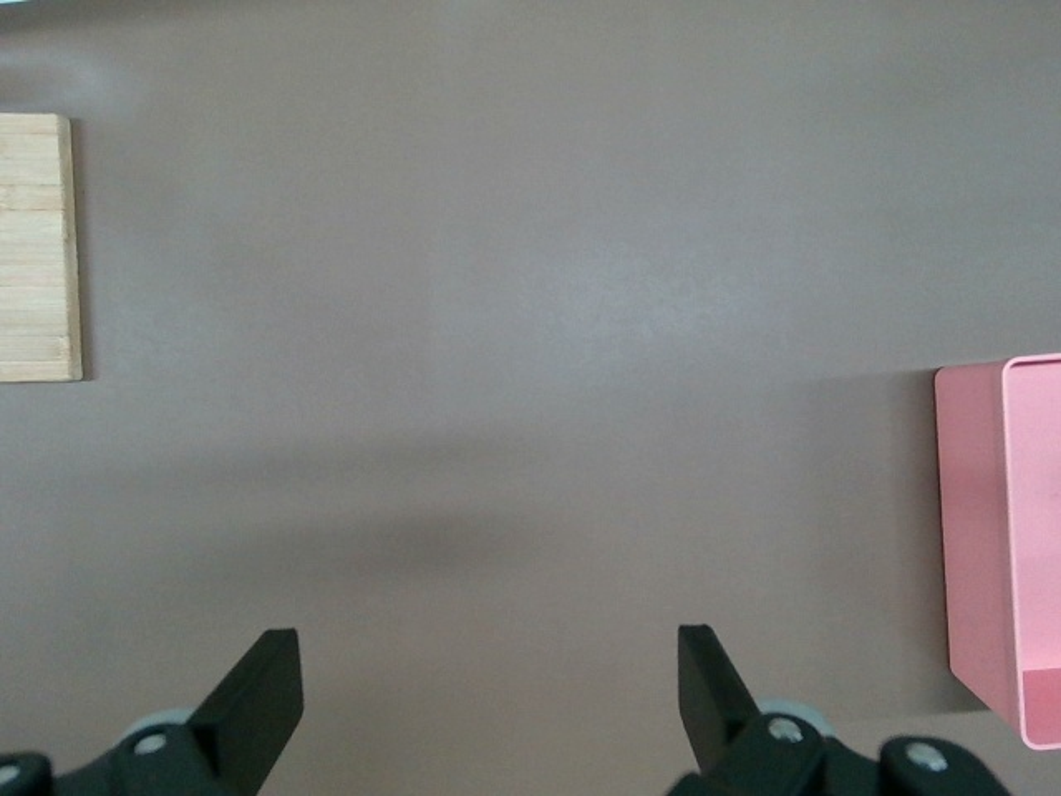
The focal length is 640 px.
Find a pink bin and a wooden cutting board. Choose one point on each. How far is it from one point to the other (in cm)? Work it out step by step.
Pink bin: at (995, 548), depth ≈ 53.1 cm
Wooden cutting board: at (38, 249), depth ≈ 57.4 cm
Offset across the image ≈ 87.3 cm
Depth offset = 57.4 - 53.1 = 4.3 cm
Total distance = √(offset across the image² + depth offset²) = √(87.3² + 4.3²) = 87.4 cm
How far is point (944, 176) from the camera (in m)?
0.595
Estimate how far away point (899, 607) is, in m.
0.614
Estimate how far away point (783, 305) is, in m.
0.600
